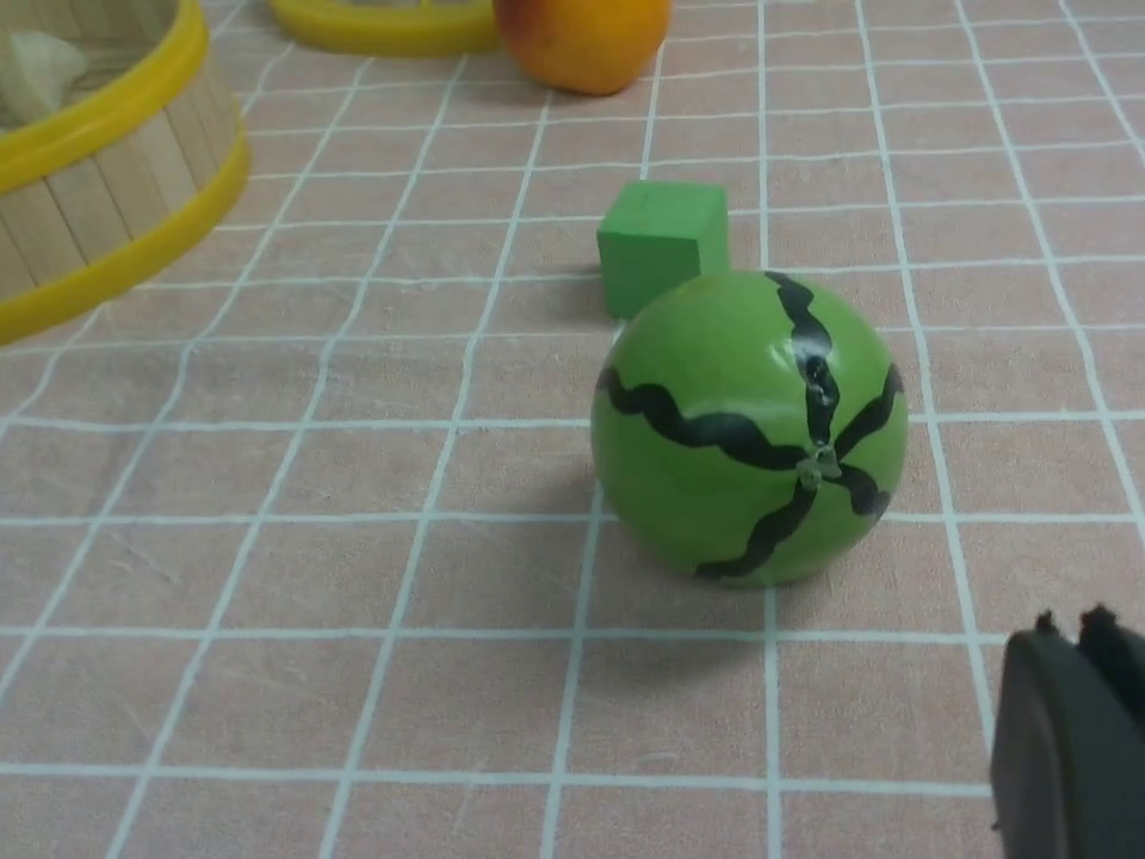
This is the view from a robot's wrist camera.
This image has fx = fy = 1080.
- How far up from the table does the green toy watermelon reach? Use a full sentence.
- The green toy watermelon stands 0.075 m high.
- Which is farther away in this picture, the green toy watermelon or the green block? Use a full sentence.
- Of the green toy watermelon and the green block, the one sitting further away is the green block.
